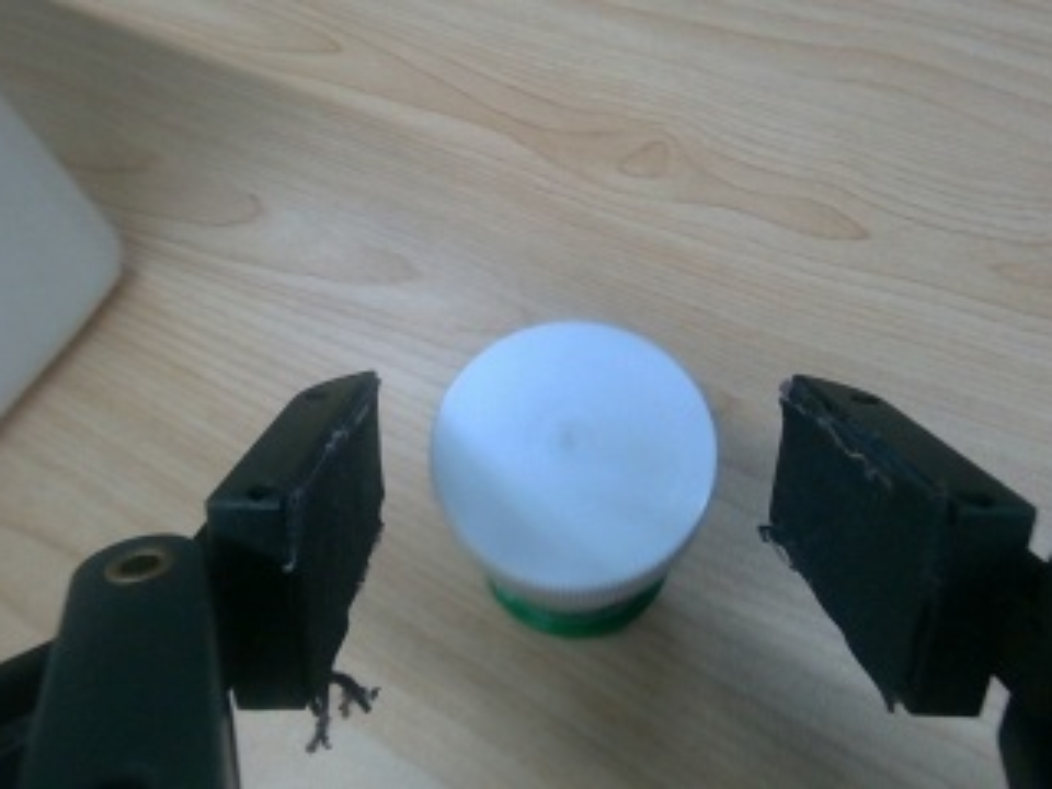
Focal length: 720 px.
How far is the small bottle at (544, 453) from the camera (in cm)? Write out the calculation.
True span: about 4.0 cm
Edges: (447, 389), (685, 547)
Span in the image = sqrt((685 - 447)^2 + (547 - 389)^2) = 286 px
Distance = focal length * true span / span in the image = 720 * 4.0 / 286 = 10.1 cm
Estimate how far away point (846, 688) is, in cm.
13.2
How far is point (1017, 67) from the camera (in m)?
0.194
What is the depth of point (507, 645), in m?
0.141
